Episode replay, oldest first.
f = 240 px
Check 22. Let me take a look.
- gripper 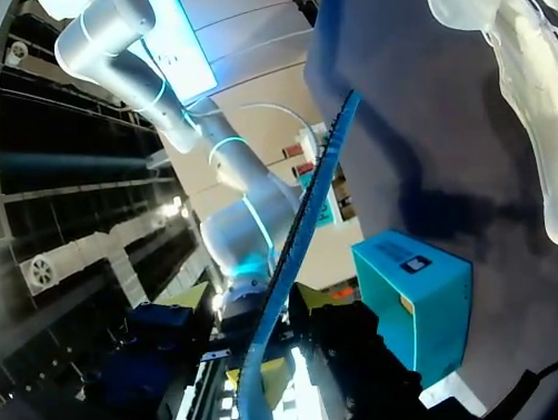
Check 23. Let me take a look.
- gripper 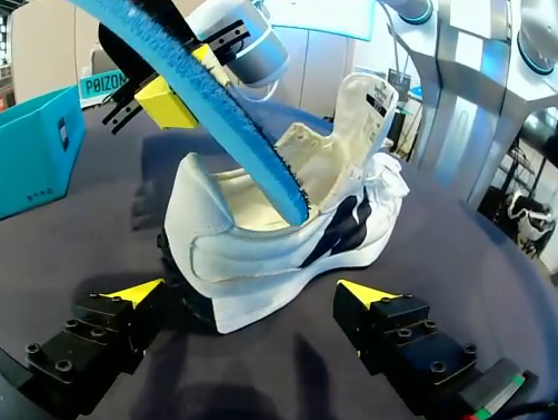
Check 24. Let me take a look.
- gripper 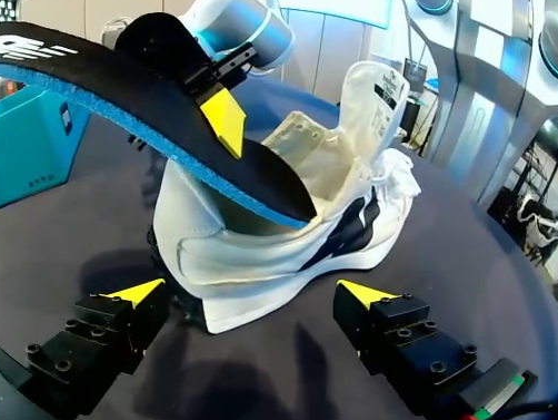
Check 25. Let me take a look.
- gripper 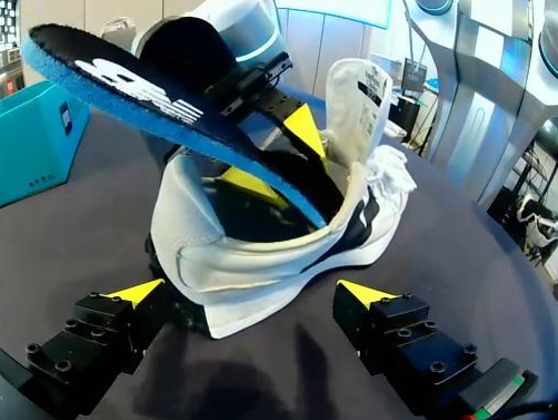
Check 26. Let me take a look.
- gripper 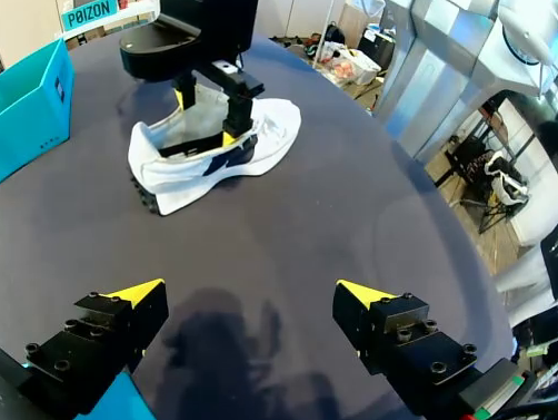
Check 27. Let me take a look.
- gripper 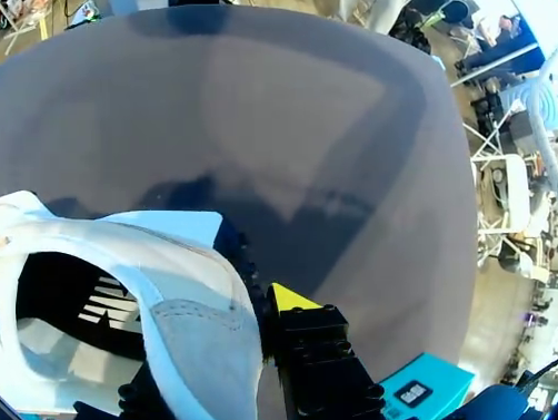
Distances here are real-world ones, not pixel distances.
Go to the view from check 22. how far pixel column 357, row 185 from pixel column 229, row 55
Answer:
1.78 metres.
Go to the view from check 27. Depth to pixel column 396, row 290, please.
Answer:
0.32 metres.
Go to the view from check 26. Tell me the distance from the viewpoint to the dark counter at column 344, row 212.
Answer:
0.36 metres.
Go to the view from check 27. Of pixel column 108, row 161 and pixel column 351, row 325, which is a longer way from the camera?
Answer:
Pixel column 351, row 325.
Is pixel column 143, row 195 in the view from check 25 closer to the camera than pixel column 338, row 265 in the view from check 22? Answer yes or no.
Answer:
Yes.
